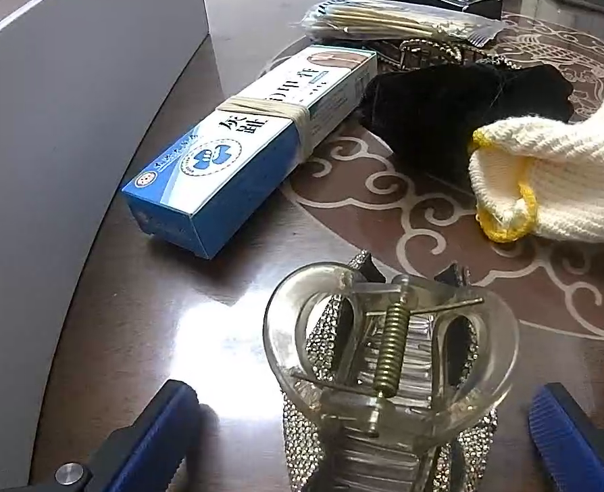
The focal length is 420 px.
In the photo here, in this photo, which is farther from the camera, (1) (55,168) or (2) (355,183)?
(2) (355,183)

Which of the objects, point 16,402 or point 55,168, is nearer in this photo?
point 16,402

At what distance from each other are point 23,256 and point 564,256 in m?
0.20

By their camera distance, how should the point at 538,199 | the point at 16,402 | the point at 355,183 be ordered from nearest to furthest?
the point at 16,402, the point at 538,199, the point at 355,183

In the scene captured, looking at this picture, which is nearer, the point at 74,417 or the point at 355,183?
the point at 74,417

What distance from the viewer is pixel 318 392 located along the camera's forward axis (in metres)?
0.07

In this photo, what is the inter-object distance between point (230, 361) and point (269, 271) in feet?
0.12

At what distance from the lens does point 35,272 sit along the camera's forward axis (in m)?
0.13

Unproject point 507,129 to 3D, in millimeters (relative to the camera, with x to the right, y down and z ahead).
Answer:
(70, -42, 129)

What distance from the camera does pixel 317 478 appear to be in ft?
0.26

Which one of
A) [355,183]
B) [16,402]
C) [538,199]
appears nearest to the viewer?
[16,402]

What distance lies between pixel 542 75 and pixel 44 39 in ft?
0.67

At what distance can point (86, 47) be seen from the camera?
14.9cm

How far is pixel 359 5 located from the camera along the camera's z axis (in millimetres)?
237

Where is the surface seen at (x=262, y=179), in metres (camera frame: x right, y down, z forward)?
(-0.016, -0.026, 0.159)

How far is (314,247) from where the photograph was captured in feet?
0.51

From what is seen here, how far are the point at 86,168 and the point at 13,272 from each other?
0.06m

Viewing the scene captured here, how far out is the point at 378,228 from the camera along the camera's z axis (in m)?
0.16

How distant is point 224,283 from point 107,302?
1.94 inches

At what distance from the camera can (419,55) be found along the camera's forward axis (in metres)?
0.19

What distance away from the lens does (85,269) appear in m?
0.16

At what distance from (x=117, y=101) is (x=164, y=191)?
0.261 feet

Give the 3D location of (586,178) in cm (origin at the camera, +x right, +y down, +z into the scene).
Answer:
(9.6, -2.5, 11.7)
